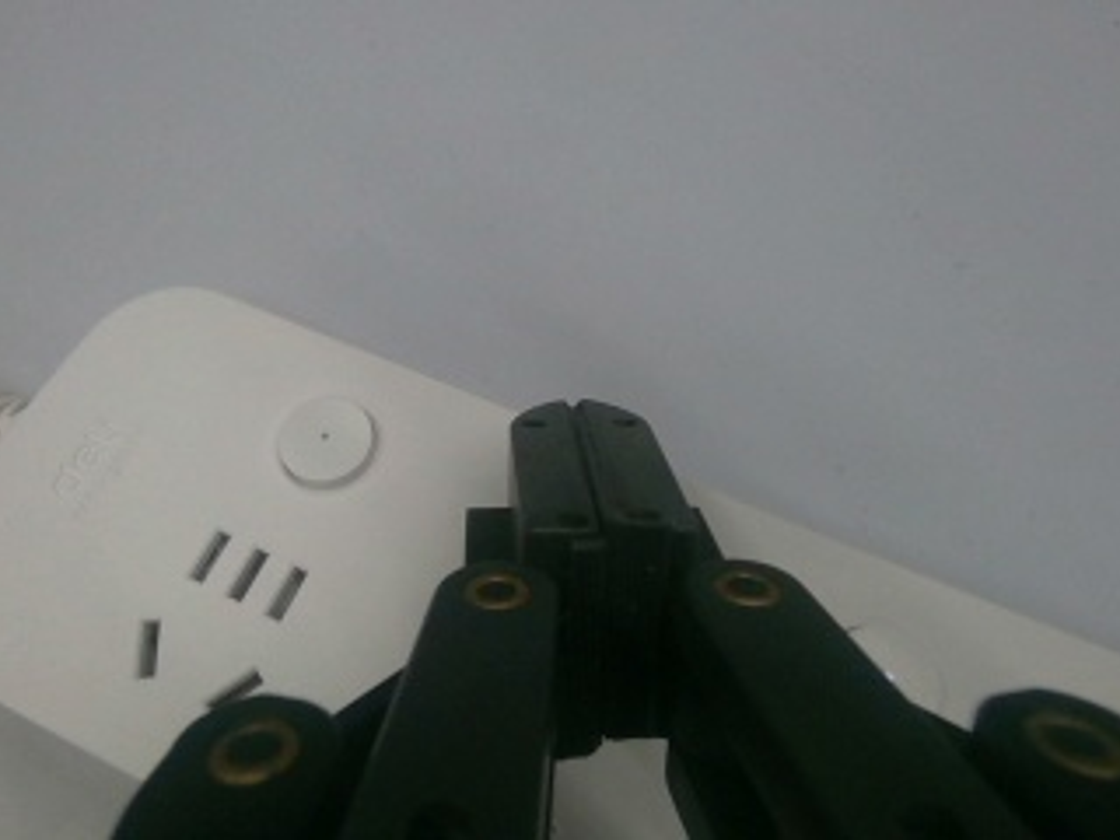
Prompt: Is the round button near (323, 435) less or more of a hazard to an arm working on the left side of the view than to one on the right?
Response: more

Prompt: Would you need to subtract from the power strip's x-coordinate to reach the centre's x?
Response: no

